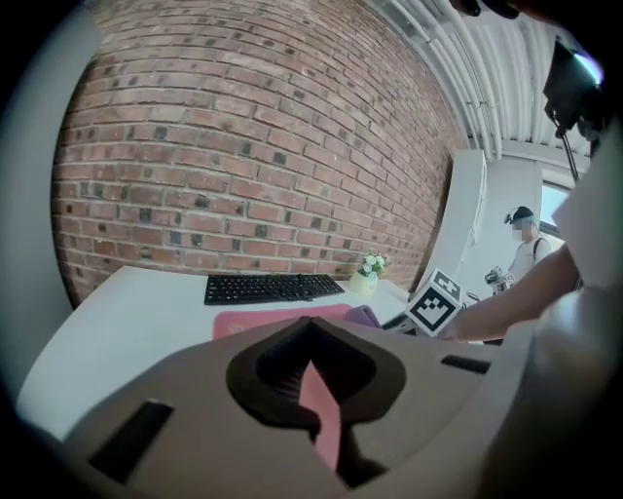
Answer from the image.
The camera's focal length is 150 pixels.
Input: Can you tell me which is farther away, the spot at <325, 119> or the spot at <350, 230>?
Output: spot at <350, 230>
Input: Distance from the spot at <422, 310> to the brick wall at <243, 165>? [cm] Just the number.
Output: 52.8
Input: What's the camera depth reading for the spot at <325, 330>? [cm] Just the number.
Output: 8.5
